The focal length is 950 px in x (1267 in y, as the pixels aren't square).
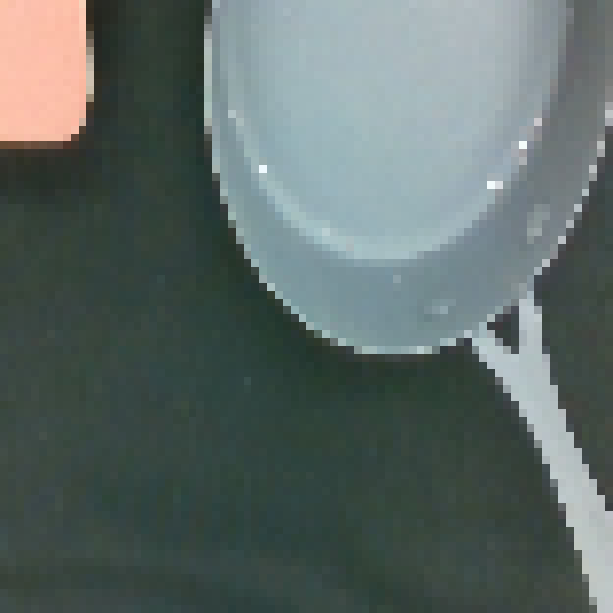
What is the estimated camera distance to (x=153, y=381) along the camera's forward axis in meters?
0.342

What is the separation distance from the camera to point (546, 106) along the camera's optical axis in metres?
0.318

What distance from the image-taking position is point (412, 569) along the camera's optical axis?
37.4 centimetres

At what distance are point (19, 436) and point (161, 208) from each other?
0.085 meters

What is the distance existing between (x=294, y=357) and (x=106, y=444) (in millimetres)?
74

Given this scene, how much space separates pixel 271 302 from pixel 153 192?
0.050m

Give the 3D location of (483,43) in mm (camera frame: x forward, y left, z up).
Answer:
(316, -56, 63)

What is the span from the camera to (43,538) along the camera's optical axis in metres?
0.357

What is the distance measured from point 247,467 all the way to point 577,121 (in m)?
0.145

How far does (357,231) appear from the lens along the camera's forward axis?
32.8 centimetres

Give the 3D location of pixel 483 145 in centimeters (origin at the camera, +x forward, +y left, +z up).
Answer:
(32.4, -5.8, 4.0)

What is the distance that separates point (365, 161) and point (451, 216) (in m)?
0.032

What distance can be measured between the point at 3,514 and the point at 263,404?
0.103m

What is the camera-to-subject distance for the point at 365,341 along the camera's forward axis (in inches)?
12.01

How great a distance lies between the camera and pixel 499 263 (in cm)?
31.3

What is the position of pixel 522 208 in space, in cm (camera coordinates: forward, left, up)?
(31.7, -7.0, 2.4)

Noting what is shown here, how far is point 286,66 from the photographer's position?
312 millimetres

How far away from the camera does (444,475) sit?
0.363 m
